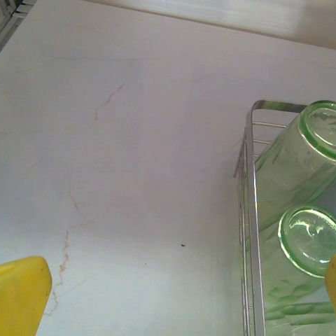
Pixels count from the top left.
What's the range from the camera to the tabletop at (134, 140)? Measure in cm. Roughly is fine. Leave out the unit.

39

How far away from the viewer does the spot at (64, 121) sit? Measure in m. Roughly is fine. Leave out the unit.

0.40

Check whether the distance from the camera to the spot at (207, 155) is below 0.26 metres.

no

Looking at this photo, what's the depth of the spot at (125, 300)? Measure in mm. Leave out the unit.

288

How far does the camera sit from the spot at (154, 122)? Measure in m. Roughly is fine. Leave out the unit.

0.41

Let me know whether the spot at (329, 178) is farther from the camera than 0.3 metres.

no

